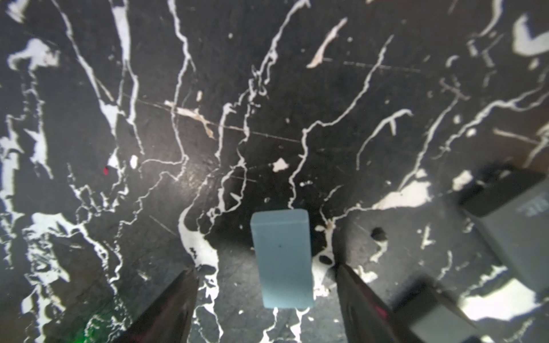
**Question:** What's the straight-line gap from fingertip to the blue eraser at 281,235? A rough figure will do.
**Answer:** 0.03 metres

